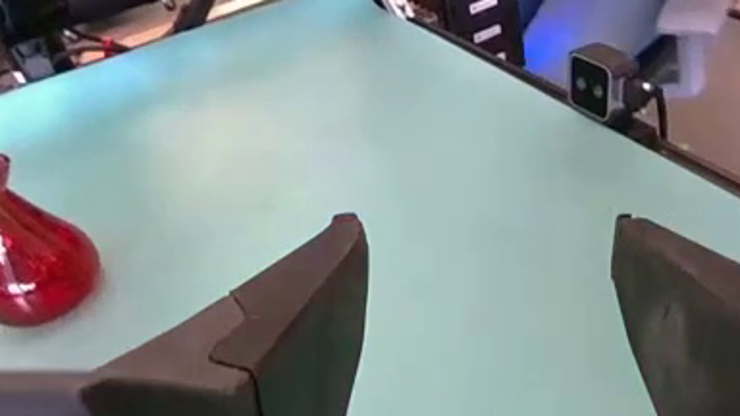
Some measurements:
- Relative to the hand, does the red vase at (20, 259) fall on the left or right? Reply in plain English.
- To grasp the red vase at (20, 259), the jaws have to slide left.
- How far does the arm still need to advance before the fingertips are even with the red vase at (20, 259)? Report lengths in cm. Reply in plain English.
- The red vase at (20, 259) lies ahead of the gripper tips, along the gripper axis, by 22.1 cm.
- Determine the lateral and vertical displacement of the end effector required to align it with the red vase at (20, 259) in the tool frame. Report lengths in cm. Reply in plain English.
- The in-plane displacement from the gripper axis to the red vase at (20, 259) amounts to 25.8 cm left and 14.0 cm down.
